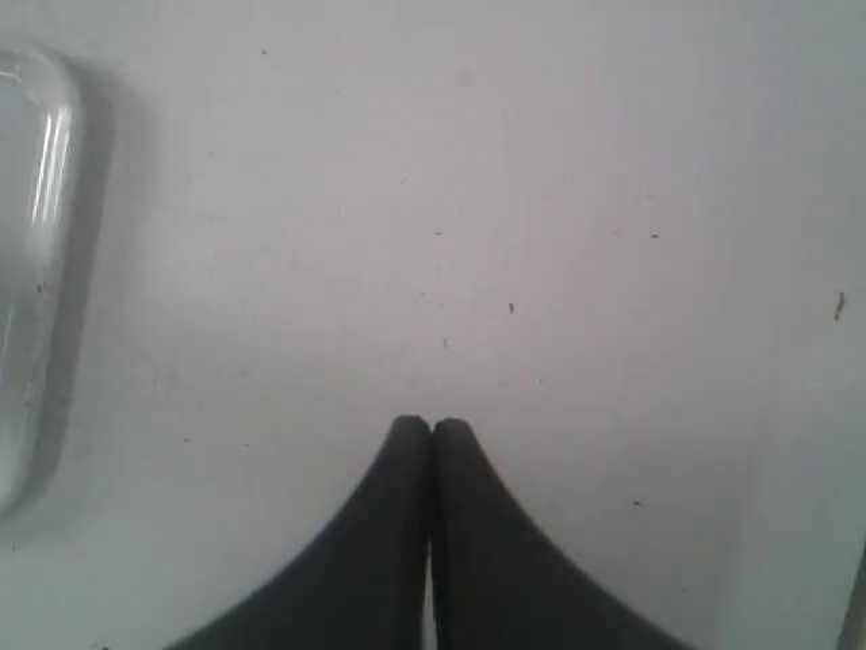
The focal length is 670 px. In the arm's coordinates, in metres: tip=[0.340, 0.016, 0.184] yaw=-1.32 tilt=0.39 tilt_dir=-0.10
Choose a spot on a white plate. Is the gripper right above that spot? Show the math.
White plate: pixel (41, 114)
Going straight down, the gripper lands at: (365, 369)
Error right in the picture ≈ -0.134 m
Error up in the picture ≈ 0.105 m
Picture right, in the arm's axes = (cos(yaw), sin(yaw)) = (cos(-1.32), sin(-1.32)) = (0.248, -0.969)
Picture up, in the arm's axes = (-sin(yaw), cos(yaw)) = (0.969, 0.248)
Move = error right × picture right + error up × picture up = -0.134 × (0.248, -0.969) + 0.105 × (0.969, 0.248) = (0.069, 0.156) m
Target = tip + move = (0.340, 0.016) + (0.069, 0.156) = (0.409, 0.172) m
Length of the move = √(0.069² + 0.156²) = 0.171 m
Lined up (within 0.02 m)? 0.171 ≥ 0.02, so no
